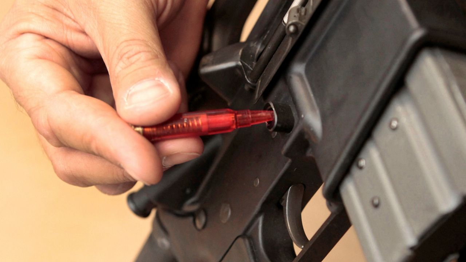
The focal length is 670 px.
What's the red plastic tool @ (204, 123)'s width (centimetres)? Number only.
0.9
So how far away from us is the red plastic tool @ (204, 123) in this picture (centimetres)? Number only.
26.0
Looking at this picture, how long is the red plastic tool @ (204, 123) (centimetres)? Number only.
5.3
